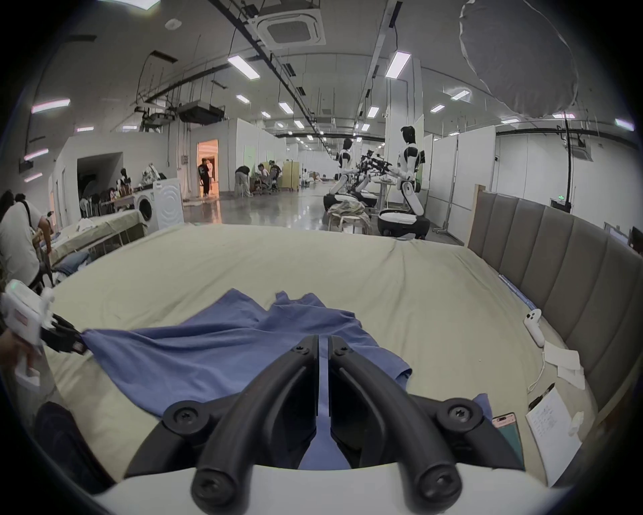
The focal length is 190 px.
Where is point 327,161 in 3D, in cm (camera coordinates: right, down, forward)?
(23.5, -384.4, 704.0)

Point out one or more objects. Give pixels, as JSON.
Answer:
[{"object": "clipboard", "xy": [554, 431]}, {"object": "headboard", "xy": [556, 264]}]

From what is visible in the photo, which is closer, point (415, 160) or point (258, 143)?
point (415, 160)

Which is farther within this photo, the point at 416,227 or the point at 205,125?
the point at 205,125

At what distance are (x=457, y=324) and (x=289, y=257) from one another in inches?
22.42

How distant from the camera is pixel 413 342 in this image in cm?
33.4

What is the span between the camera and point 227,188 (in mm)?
6561

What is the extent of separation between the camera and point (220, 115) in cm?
527.1

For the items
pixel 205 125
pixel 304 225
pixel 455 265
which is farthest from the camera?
pixel 205 125

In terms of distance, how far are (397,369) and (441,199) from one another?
12.339ft

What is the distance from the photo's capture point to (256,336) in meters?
0.332

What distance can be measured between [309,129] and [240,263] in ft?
27.508

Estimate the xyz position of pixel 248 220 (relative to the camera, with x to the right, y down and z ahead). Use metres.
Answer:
(-1.349, -0.700, 3.347)

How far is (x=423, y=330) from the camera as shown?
36.3cm

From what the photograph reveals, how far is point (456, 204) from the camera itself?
8.395 feet

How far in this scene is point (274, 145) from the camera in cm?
696.6

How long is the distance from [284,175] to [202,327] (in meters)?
7.561

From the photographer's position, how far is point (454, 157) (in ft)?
8.057
